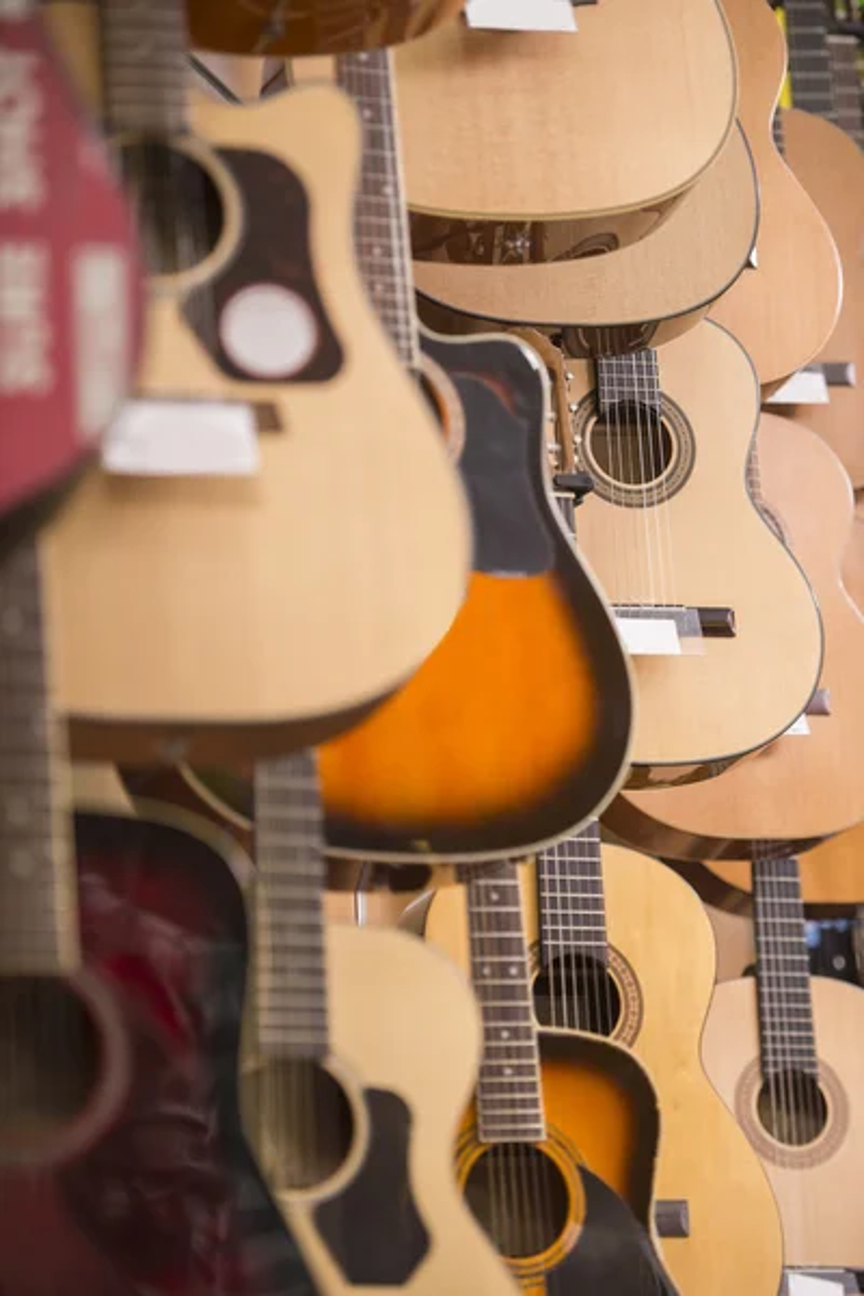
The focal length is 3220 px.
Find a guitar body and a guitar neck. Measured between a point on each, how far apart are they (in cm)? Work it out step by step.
Guitar body: pixel (279, 521), depth ≈ 243.0 cm
Guitar neck: pixel (383, 199), depth ≈ 303.2 cm
Difference across the image ≈ 33.4 cm
Depth difference = 303.2 - 243.0 = 60.2 cm
Total distance = √(difference across the image² + depth difference²) = √(33.4² + 60.2²) = 68.8 cm
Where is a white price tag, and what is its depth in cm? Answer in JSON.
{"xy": [182, 439], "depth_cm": 241.2}
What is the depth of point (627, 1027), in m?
4.156
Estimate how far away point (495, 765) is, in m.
3.027
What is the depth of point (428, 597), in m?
2.461
